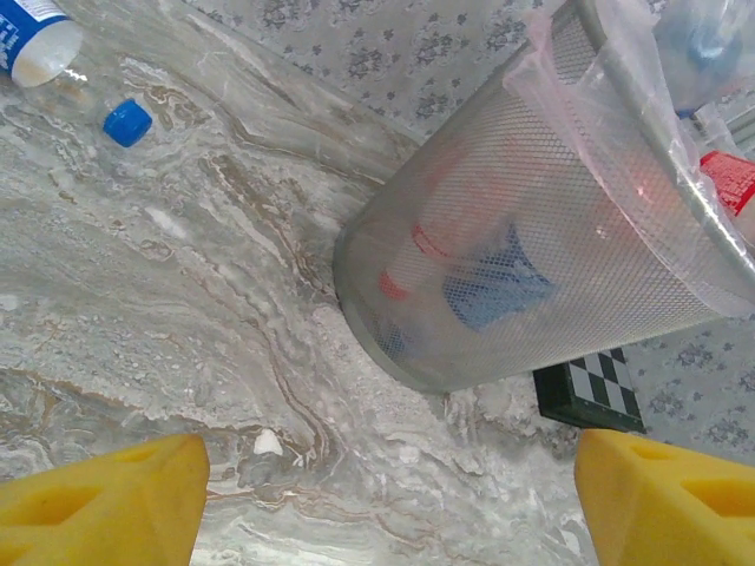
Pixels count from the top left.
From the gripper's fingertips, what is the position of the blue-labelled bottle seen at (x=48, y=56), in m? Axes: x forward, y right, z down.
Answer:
(0.202, -0.217, -0.182)
